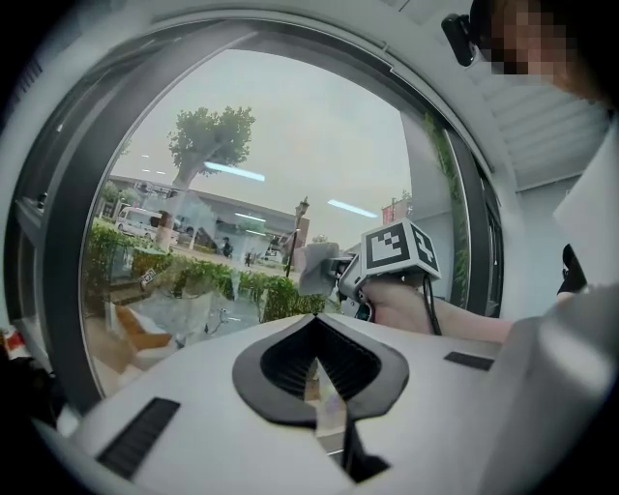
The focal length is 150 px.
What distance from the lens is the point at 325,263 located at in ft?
0.917

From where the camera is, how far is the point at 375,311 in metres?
0.163

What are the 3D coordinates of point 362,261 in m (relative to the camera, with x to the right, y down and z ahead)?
(0.061, 0.022, 0.169)

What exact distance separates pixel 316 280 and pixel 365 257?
0.136m

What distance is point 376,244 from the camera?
0.544ft

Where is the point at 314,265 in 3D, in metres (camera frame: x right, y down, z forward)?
(0.007, 0.043, 0.283)

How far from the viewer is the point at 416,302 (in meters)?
0.142

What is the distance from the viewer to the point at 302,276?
0.277m

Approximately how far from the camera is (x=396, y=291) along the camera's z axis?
151 mm

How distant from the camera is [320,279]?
28.0cm

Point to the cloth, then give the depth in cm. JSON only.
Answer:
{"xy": [315, 266], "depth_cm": 28.3}

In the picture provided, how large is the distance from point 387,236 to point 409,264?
45mm

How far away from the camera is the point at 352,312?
18.1 cm
